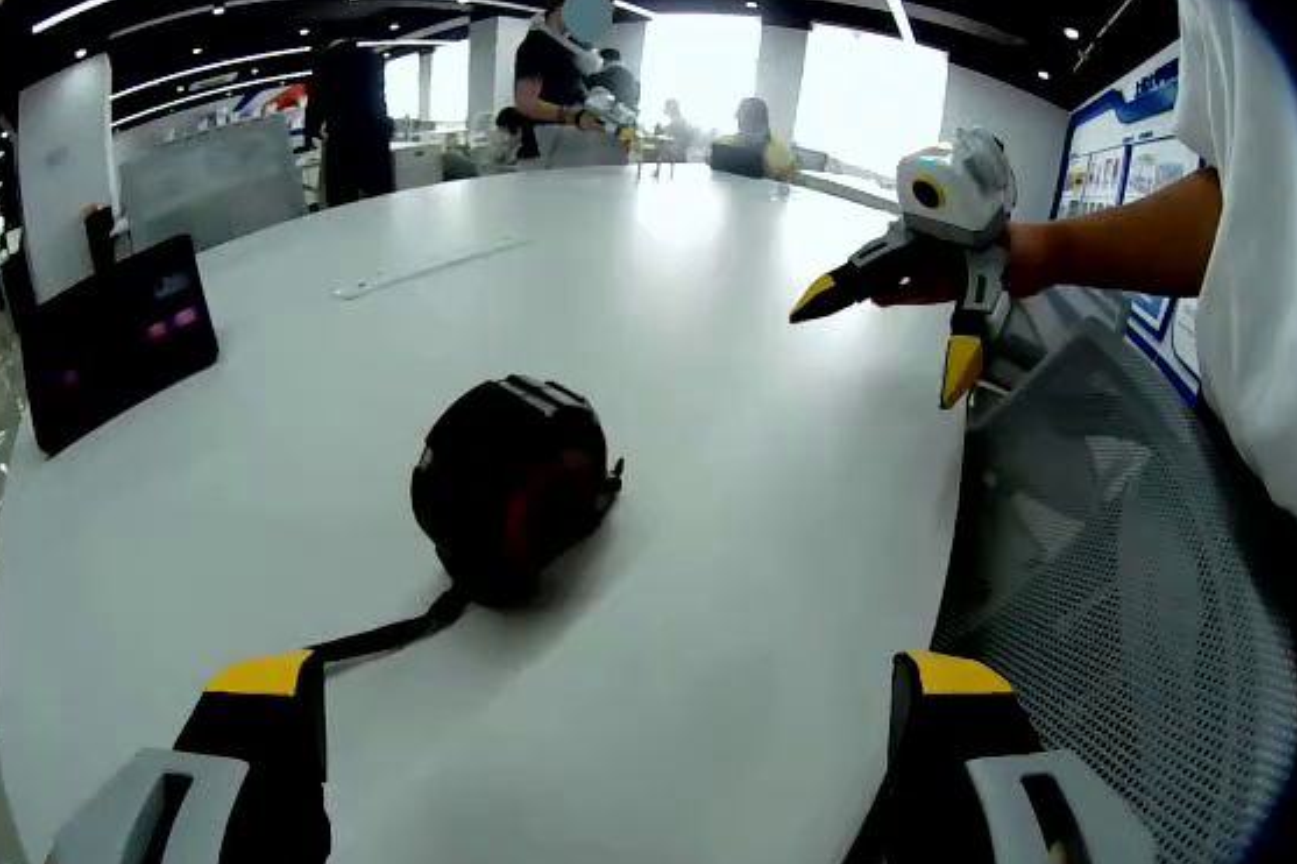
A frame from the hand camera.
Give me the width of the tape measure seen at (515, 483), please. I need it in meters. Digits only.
0.086
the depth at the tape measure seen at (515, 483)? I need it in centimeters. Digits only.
17.0
